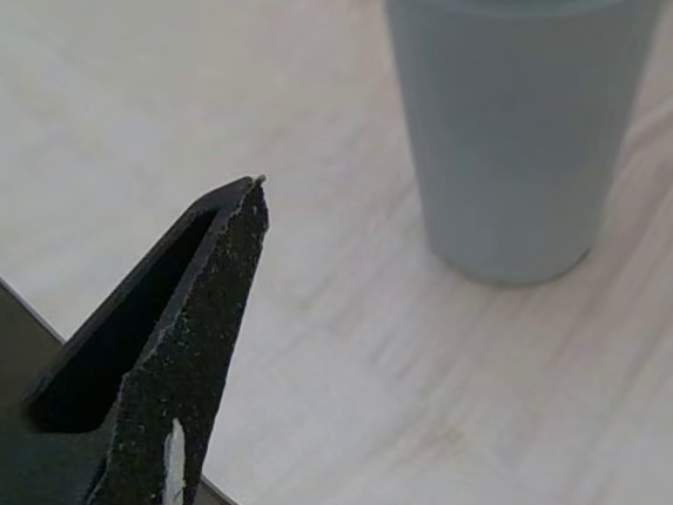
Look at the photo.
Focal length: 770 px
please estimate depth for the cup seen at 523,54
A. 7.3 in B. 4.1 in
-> A. 7.3 in
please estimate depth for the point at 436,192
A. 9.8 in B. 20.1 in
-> A. 9.8 in
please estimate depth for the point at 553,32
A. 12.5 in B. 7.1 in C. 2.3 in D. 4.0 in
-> B. 7.1 in
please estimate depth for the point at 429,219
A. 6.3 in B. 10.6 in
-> B. 10.6 in
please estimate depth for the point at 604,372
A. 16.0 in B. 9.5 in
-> B. 9.5 in
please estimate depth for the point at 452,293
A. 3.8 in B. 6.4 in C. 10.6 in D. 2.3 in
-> C. 10.6 in
